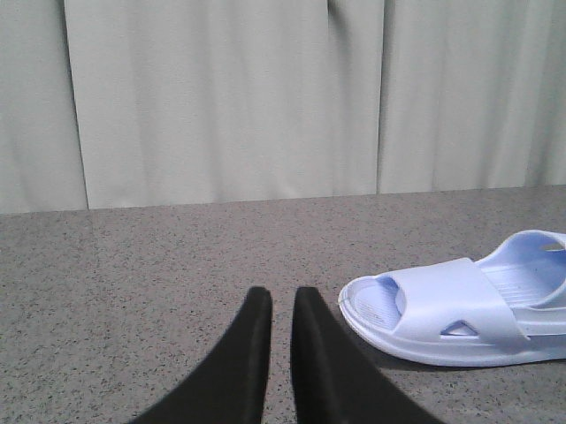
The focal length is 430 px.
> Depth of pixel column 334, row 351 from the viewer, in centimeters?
approximately 8.2 cm
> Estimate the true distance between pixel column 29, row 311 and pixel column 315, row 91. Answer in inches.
approximately 17.0 in
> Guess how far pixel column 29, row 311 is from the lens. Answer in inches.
approximately 16.3 in
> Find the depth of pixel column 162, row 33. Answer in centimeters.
approximately 56.1 cm
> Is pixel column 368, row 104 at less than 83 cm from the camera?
yes
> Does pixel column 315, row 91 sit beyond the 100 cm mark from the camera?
no
